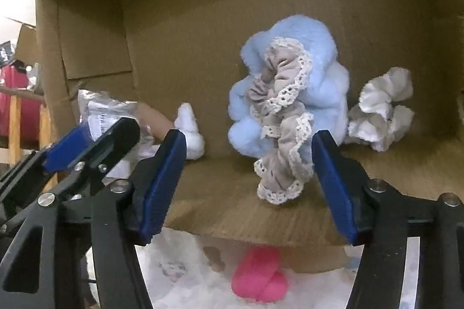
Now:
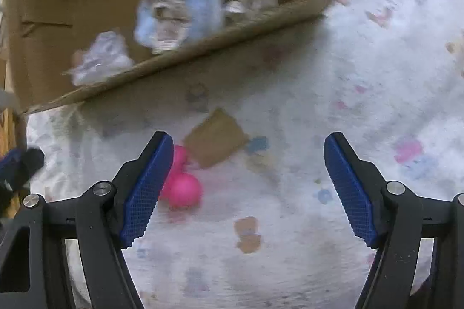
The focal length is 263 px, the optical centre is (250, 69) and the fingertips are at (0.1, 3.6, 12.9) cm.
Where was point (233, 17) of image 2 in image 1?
[362, 145]
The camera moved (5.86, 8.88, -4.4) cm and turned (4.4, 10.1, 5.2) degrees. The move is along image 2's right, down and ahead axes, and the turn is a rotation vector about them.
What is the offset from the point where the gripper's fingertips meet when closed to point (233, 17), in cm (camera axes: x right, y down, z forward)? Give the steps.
Same point in image 1: (362, 145)
Lens distortion: large, but it has little effect on this depth
Corrected for the turn = (362, 145) rotated by (-4.4, -10.1, -5.2) degrees = (319, 154)
Shift in y = 154 - 17 = 137 px
Pixels from centre = 154 - 69 = 85 px
Depth = (focal length * move down - pixels from centre * move ahead) / shift = (263 * 8.88 - 85 * (-4.4)) / 137 = (2335.44 - (-374)) / 137 = 2709.44 / 137 = 19.8 cm
Right of the camera = (x - centre x) * depth / focal length = (233 - 250) * 19.8 / 263 = -1.3 cm
Down from the camera = (y - centre y) * depth / focal length = (17 - 69) * 19.8 / 263 = -3.9 cm
From the fingertips = (right, down, depth) - fingertips = (-1.3, -3.9, 19.8) - (0.1, 3.6, 12.9) = (-1.4, -7.5, 6.9) cm
Between the fingers? no
